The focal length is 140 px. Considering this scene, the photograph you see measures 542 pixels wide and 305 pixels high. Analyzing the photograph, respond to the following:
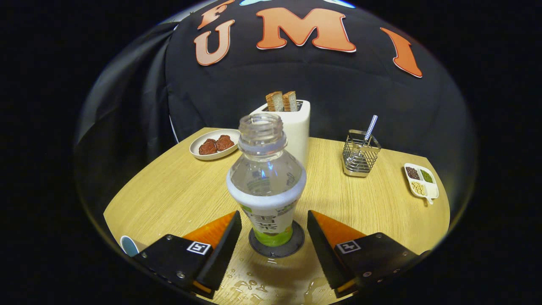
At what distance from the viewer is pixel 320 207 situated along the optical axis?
216mm

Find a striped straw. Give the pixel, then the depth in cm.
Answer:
(371, 127), 27.5 cm

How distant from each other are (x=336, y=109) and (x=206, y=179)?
456 mm

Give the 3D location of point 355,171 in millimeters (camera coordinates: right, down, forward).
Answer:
(177, 33, 266)

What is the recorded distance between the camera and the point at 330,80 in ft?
1.138

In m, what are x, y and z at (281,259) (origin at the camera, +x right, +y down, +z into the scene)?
(0.009, 0.159, 0.142)

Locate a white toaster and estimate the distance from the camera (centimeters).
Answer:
(299,127), 21.9 centimeters

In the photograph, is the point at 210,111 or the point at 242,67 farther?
the point at 210,111

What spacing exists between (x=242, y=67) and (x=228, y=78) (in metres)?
0.098

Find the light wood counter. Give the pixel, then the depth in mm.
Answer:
[169,190], 273 mm

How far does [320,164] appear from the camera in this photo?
12.98 inches

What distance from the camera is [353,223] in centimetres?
17.4

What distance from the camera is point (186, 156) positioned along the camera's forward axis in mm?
439

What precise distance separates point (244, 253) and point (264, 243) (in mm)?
41

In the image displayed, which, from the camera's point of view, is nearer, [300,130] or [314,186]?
[300,130]

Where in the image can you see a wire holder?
(360,159)

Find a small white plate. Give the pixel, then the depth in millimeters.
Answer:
(199, 150), 423 millimeters

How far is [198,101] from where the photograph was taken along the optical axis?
0.657 metres

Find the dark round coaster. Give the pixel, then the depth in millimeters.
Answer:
(292, 248), 154 millimeters

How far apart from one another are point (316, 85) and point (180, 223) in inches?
21.71

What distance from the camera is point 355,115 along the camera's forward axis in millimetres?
385

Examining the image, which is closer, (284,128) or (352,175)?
(284,128)

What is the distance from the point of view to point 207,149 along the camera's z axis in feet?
1.373
